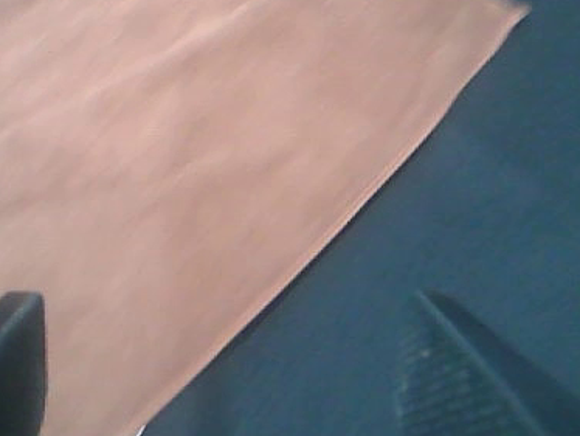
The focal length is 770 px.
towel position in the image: (115,96)
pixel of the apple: no apple in this image
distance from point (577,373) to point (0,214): 26.5 centimetres
